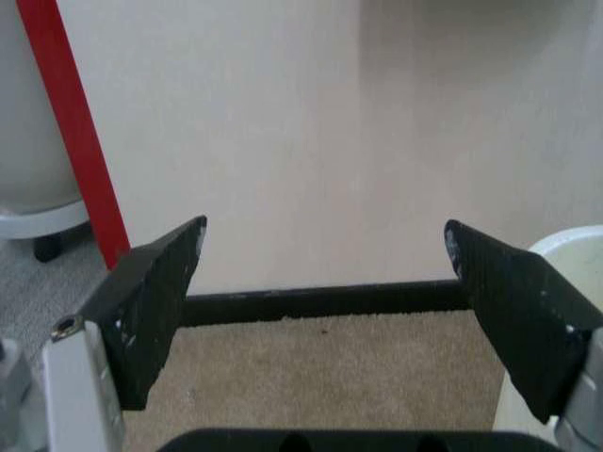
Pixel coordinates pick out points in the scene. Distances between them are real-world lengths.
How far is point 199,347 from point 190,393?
7.1cm

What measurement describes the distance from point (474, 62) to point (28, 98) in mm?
823

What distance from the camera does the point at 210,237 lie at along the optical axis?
521 millimetres

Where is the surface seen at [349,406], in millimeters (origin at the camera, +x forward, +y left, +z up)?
(460, -77, -204)

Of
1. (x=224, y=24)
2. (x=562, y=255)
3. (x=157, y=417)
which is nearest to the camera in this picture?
(x=562, y=255)

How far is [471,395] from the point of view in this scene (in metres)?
0.460

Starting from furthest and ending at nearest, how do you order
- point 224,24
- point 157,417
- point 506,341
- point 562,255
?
point 157,417
point 224,24
point 562,255
point 506,341

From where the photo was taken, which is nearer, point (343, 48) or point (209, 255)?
point (343, 48)

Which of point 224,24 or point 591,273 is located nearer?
point 591,273

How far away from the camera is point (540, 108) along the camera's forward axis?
17.04 inches

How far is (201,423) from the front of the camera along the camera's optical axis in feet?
1.499

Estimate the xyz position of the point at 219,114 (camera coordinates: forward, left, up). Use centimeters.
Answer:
(44.3, 11.5, 12.2)

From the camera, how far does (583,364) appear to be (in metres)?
0.073

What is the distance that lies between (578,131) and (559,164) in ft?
0.132

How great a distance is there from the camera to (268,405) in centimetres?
46.8

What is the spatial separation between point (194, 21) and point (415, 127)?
0.324 m

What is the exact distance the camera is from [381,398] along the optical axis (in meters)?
0.466

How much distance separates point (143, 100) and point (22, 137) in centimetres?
41.9

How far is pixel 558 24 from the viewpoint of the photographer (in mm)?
393

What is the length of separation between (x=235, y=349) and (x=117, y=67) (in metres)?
0.378

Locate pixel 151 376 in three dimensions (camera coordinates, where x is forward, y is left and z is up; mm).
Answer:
(86, 42, -32)

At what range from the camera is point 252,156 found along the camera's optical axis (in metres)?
0.467
